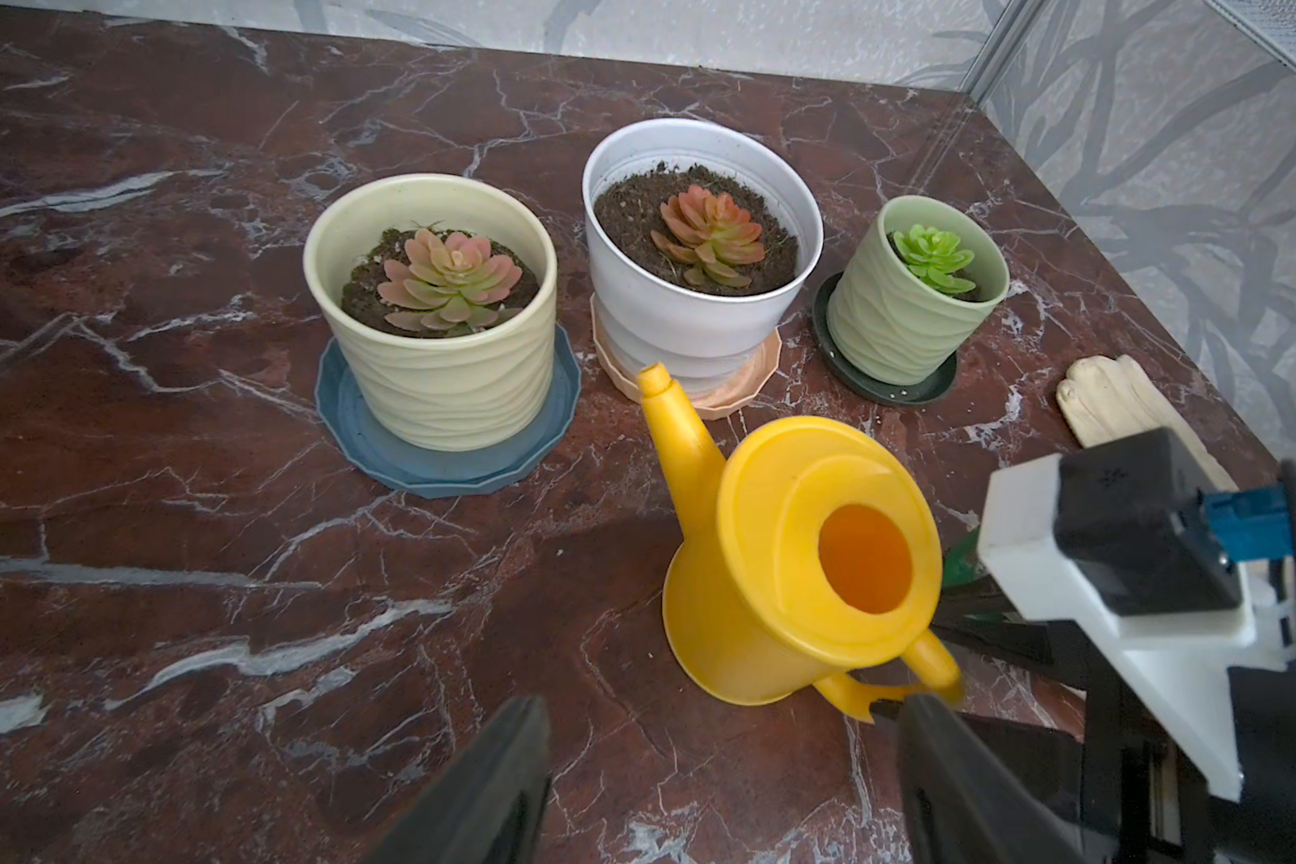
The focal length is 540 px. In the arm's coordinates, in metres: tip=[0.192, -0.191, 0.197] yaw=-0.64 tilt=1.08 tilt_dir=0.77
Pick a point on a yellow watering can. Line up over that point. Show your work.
Yellow watering can: pixel (786, 590)
Going straight down, the gripper lands at: (604, 770)
Error right in the image ≈ 0.045 m
Error up in the image ≈ 0.046 m
Image right, in the arm's axes = (cos(yaw), sin(yaw)) = (cos(-0.64), sin(-0.64)) = (0.802, -0.597)
Image up, in the arm's axes = (-sin(yaw), cos(yaw)) = (0.597, 0.802)
Move = error right · image right + error up · image up = 0.045 · (0.802, -0.597) + 0.046 · (0.597, 0.802) = (0.064, 0.010) m
Target = tip + move = (0.192, -0.191) + (0.064, 0.010) = (0.256, -0.181) m
Distance to move = √(0.064² + 0.010²) = 0.065 m
Lined up to begin with (within 0.02 m)? 0.065 ≥ 0.02, so no
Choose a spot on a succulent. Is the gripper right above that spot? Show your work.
Succulent: pixel (934, 258)
Going straight down, the gripper lands at: (604, 770)
Error right in the image ≈ 0.187 m
Error up in the image ≈ 0.283 m
Image right, in the arm's axes = (cos(yaw), sin(yaw)) = (cos(-0.64), sin(-0.64)) = (0.802, -0.597)
Image up, in the arm's axes = (-sin(yaw), cos(yaw)) = (0.597, 0.802)
Move = error right · image right + error up · image up = 0.187 · (0.802, -0.597) + 0.283 · (0.597, 0.802) = (0.319, 0.115) m
Target = tip + move = (0.192, -0.191) + (0.319, 0.115) = (0.511, -0.076) m
Distance to move = √(0.319² + 0.115²) = 0.339 m
Lined up (within 0.02 m)? 0.339 ≥ 0.02, so no
